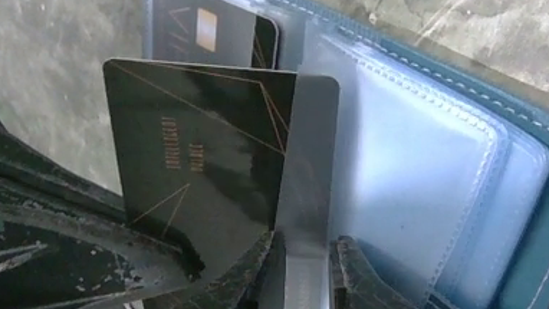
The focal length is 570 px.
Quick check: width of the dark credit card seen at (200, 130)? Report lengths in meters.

To grasp the dark credit card seen at (200, 130), the gripper must open about 0.042 m.

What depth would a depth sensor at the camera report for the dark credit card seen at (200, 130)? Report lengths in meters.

Relative to the camera, the dark credit card seen at (200, 130) sits at a depth of 0.137 m.

